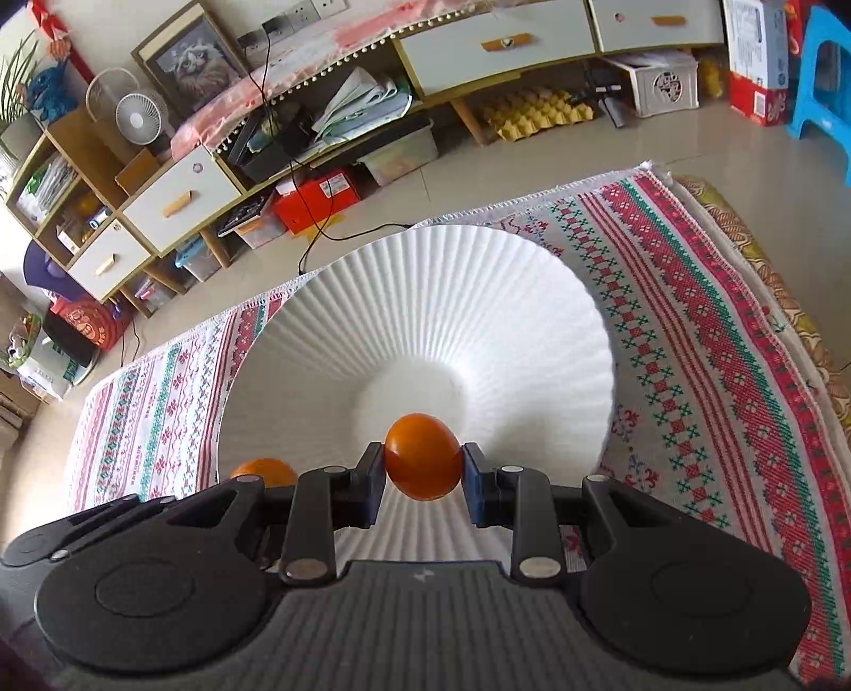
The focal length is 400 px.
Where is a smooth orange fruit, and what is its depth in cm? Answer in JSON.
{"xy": [424, 464], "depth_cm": 13.0}
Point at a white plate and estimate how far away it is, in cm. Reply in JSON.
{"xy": [468, 327], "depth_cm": 21.4}
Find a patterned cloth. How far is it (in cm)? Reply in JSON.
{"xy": [725, 426], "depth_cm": 14.1}
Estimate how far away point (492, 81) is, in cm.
78.4
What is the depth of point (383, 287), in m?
0.241
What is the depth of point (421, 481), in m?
0.130
